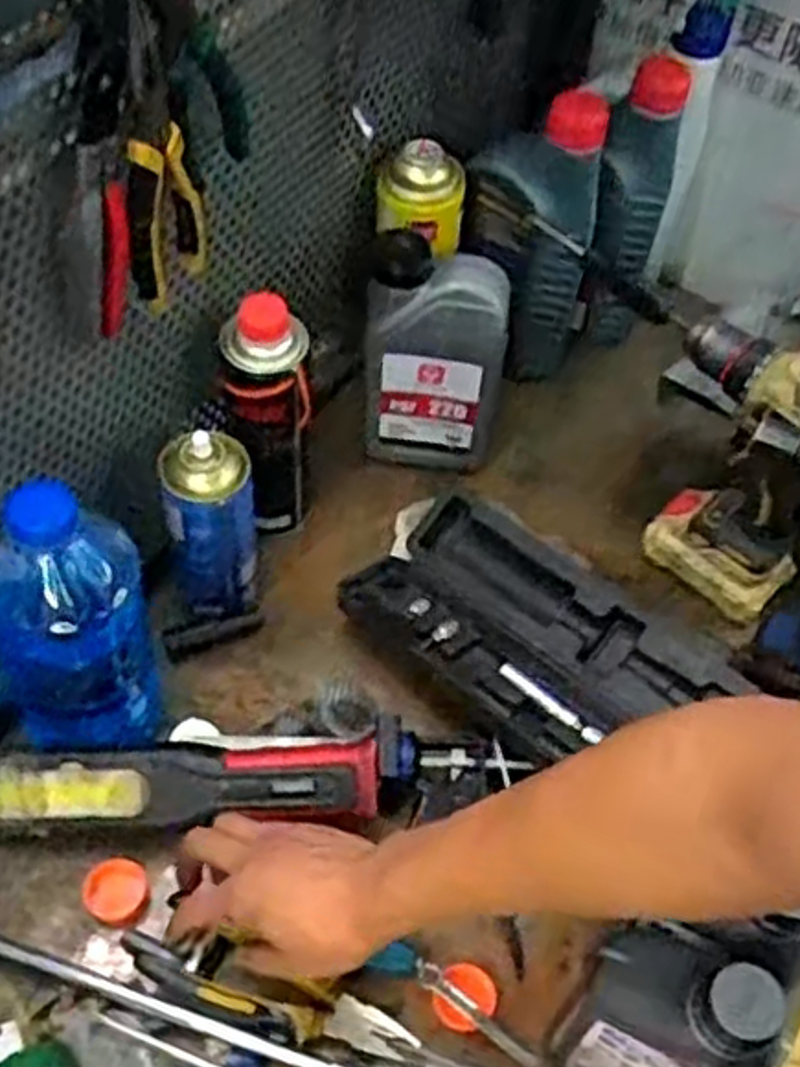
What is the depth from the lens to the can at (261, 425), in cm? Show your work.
Edge pixels: (262, 290), (269, 533)
Actual span across the line of sight ≈ 18.7 cm
Span in pixels = √((269 - 262)² + (533 - 290)²) = 243 px
Focal length ≈ 1110 px
Distance from the camera = focal length × actual span / span in pixels = 1110 × 18.7 / 243 = 85.4 cm
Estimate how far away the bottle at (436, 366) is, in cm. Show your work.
Edge pixels: (421, 236), (398, 465)
Actual span across the line of sight ≈ 19.0 cm
Span in pixels = √((421 - 398)² + (465 - 236)²) = 230 px
Distance from the camera = focal length × actual span / span in pixels = 1110 × 19.0 / 230 = 91.7 cm
